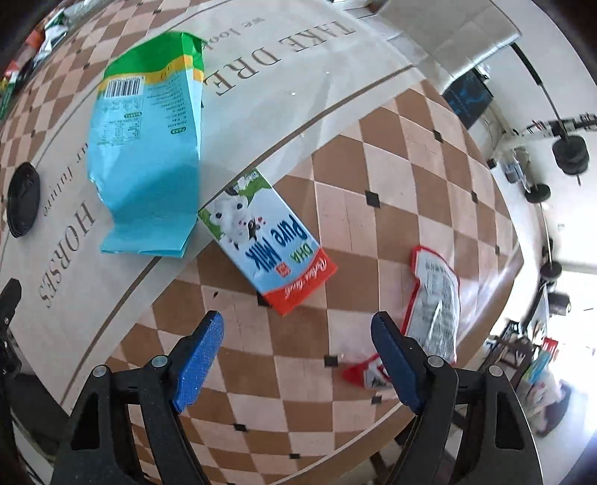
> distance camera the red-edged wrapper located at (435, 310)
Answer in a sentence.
Measured from the camera, the red-edged wrapper located at (435, 310) is 17.6 cm away.
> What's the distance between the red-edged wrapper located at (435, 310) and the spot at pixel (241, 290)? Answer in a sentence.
The 3D distance between the red-edged wrapper located at (435, 310) and the spot at pixel (241, 290) comes to 17.1 cm.
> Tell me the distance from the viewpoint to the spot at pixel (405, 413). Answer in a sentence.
From where the picture was taken, the spot at pixel (405, 413) is about 22.6 cm away.
